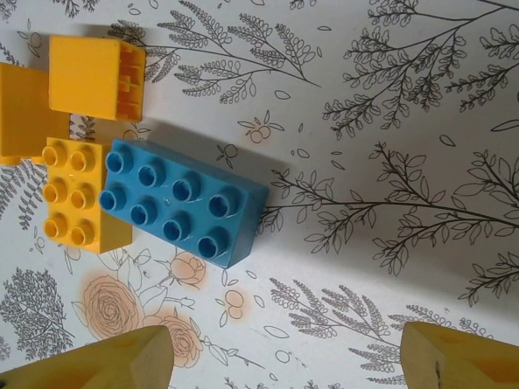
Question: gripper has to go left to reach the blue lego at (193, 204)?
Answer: yes

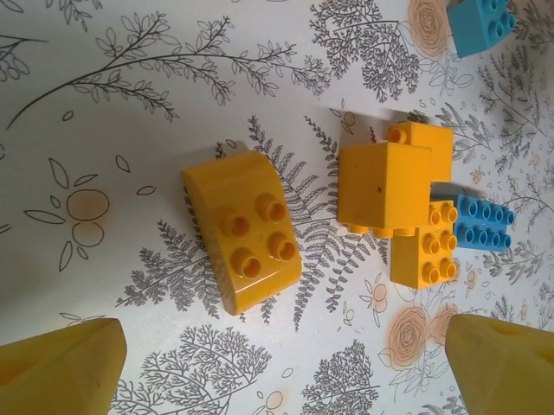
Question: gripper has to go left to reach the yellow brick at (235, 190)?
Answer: yes

